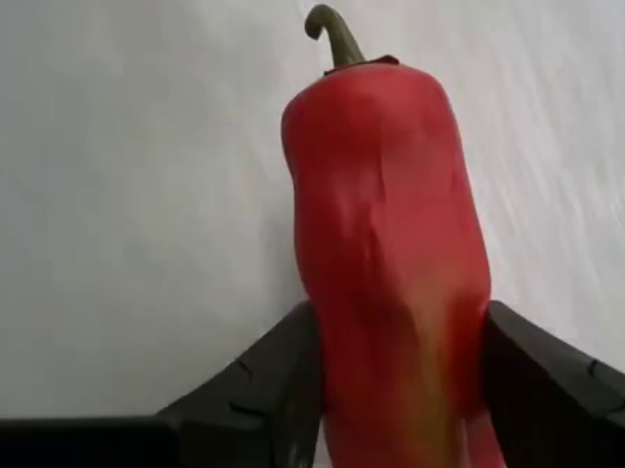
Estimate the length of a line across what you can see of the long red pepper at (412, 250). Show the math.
True span ≈ 4.0 cm
Edge pixels: (298, 264), (484, 242)
Span in pixels = √((484 − 298)² + (264 − 242)²) = 187 px
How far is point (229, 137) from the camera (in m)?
0.157
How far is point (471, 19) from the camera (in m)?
0.176
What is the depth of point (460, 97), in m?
0.170
